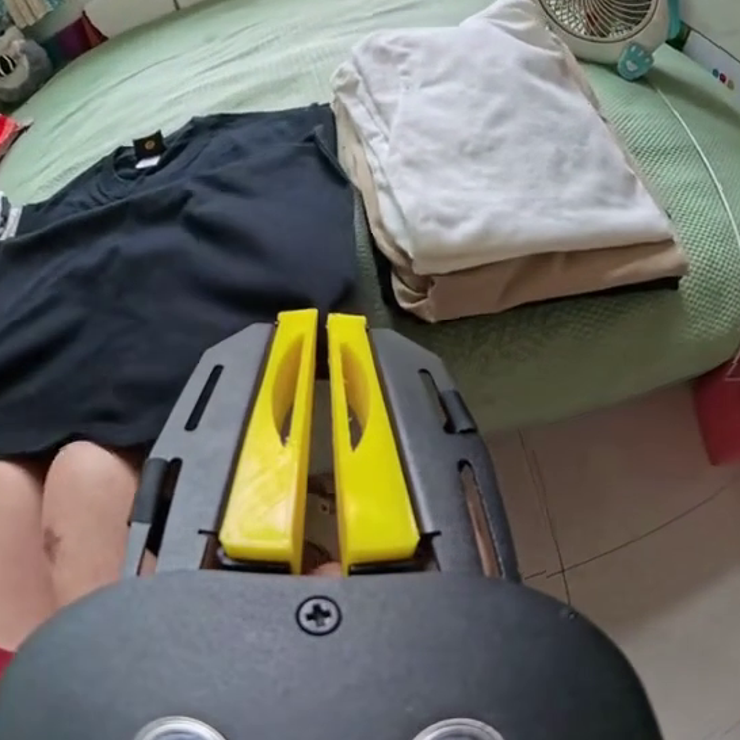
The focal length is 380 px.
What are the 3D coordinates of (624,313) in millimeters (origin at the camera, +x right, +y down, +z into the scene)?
(218, -42, 282)

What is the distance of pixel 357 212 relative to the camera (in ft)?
0.963

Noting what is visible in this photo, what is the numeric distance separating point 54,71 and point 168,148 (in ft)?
4.001

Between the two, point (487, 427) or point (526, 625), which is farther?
point (487, 427)

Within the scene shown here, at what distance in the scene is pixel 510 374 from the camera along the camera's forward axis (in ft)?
0.948

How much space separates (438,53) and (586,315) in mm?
257

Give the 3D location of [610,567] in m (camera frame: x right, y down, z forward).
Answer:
(0.440, 0.365, 0.570)

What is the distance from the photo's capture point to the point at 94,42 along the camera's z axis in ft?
2.695

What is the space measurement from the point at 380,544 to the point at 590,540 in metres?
0.720

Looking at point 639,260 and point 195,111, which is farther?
point 195,111

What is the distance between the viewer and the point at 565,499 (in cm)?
62.7

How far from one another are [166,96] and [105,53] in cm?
78.7

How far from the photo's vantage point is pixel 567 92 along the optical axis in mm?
249

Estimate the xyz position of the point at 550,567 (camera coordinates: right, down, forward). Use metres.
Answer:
(0.322, 0.351, 0.588)

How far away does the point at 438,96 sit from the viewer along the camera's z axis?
0.249 metres

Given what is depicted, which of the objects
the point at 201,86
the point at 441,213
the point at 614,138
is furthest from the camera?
the point at 201,86

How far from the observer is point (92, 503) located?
219 mm

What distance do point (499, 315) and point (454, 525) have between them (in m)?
0.243

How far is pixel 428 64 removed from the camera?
258 mm

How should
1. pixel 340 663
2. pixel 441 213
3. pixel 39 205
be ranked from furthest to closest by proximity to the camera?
1. pixel 39 205
2. pixel 441 213
3. pixel 340 663

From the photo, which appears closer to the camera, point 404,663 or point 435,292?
point 404,663

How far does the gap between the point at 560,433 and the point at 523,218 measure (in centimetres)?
57.3

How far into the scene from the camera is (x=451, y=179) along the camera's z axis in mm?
227
